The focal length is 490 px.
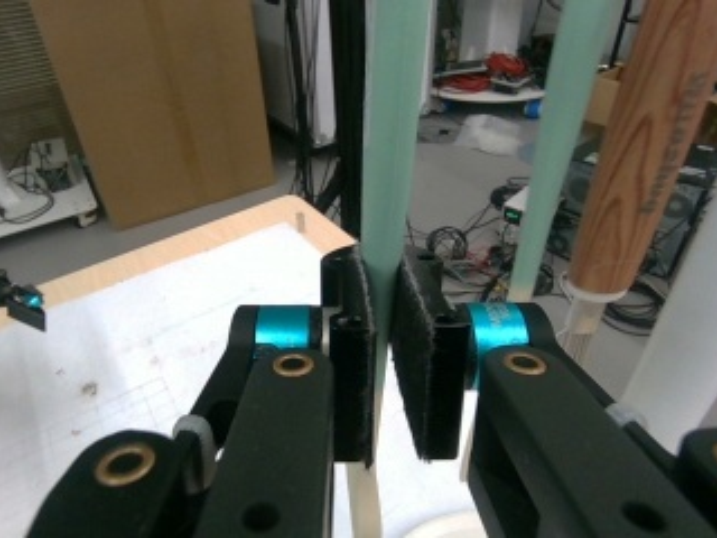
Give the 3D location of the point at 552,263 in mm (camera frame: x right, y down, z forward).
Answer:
(661, -19, 1711)

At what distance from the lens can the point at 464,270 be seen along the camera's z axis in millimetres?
1689

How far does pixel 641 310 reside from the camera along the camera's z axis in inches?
59.61

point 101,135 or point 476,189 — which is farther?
point 476,189

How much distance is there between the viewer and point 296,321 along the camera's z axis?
0.089 meters

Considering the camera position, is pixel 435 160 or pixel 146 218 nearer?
pixel 146 218

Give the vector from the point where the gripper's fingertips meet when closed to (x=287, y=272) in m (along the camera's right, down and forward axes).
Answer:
(-0.100, -0.002, 0.557)

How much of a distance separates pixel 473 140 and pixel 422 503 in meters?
2.339

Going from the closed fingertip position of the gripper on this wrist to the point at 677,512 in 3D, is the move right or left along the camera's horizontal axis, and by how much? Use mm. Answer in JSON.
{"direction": "right", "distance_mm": 30}

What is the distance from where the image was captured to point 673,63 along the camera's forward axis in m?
0.124

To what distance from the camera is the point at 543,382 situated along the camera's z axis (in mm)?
69

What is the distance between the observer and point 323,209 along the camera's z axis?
1.674 m

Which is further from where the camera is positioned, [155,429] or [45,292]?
[45,292]

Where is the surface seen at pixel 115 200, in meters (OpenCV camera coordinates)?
(-0.973, -0.274, 1.885)

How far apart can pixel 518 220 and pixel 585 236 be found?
1.660 metres

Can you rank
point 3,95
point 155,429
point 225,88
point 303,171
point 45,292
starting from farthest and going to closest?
point 3,95 > point 225,88 > point 303,171 > point 45,292 > point 155,429

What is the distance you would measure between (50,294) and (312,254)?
1.229ft

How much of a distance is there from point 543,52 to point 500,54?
356 mm

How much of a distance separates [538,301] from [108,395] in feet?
4.473

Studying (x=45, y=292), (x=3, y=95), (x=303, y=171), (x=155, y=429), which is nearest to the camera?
(x=155, y=429)

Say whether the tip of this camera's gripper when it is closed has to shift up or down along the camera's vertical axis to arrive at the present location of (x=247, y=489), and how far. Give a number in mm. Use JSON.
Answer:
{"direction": "down", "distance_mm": 17}

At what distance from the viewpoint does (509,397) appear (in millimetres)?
66

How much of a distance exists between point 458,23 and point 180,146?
188.5 centimetres

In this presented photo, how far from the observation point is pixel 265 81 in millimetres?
2393

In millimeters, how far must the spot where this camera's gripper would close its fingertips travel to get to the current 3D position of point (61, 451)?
482

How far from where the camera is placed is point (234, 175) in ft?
6.903

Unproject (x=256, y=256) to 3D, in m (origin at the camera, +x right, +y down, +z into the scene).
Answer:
(-0.149, -0.018, 0.702)
